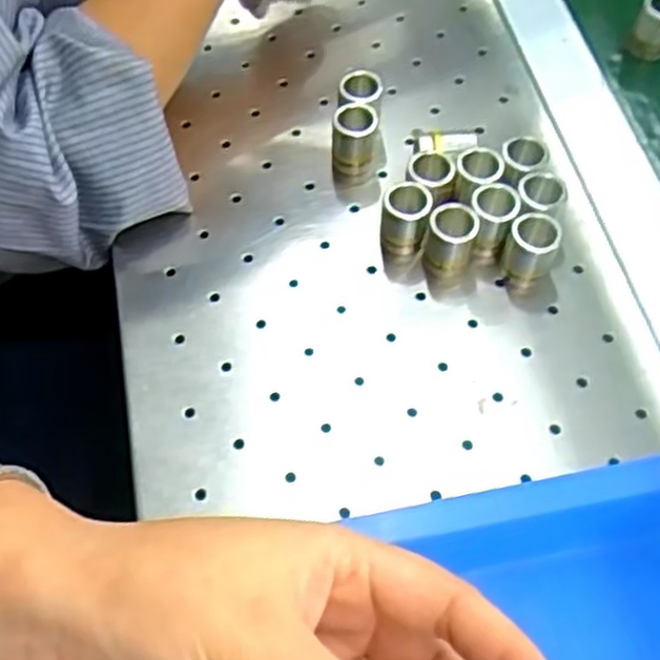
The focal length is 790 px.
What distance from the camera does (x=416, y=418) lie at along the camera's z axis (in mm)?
358

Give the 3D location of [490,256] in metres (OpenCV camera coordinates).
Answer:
(0.079, -0.036, 0.402)

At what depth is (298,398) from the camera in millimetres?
362

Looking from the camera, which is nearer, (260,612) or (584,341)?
(260,612)

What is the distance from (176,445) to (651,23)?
1.152 feet

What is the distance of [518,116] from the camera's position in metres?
0.455

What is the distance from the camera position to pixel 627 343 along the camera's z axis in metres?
0.377

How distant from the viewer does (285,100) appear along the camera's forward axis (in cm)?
45.6

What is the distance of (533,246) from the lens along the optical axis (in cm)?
37.2

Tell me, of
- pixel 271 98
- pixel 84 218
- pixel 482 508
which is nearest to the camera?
pixel 482 508

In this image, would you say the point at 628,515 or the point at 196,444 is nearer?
the point at 628,515

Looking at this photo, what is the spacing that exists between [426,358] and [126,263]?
0.534ft

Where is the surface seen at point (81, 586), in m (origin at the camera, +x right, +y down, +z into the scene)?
(-0.065, 0.067, 0.202)

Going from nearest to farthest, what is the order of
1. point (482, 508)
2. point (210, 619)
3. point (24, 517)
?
point (210, 619) < point (24, 517) < point (482, 508)

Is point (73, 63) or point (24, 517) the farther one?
point (73, 63)

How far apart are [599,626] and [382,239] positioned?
7.77 inches

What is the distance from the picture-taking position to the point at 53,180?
1.181 ft

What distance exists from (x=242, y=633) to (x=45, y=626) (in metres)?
0.057

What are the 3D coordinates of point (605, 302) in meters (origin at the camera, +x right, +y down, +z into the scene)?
(0.131, -0.013, 0.388)

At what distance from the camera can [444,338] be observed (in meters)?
0.379

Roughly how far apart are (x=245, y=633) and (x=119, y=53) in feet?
0.882

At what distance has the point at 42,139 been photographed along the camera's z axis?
1.159ft

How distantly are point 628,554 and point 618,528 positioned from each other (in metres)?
0.013
